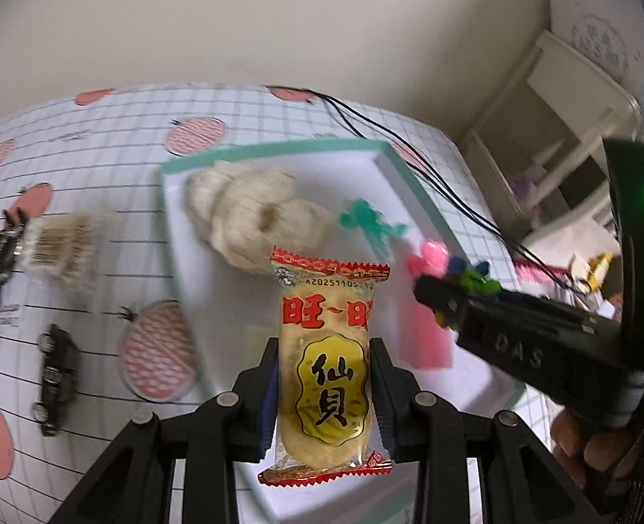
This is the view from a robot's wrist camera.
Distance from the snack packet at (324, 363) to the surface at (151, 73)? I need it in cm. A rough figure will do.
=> 44cm
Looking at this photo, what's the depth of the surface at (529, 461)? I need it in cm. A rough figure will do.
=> 5cm
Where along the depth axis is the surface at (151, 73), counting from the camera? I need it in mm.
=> 286mm
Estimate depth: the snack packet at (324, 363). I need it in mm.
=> 97mm
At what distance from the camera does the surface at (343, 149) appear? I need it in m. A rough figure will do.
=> 0.27m
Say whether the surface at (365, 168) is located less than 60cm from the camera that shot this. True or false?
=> true
